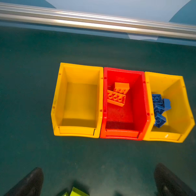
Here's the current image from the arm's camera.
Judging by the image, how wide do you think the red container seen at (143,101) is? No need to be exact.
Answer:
12 cm.
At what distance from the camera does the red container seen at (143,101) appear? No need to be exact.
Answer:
29 cm.
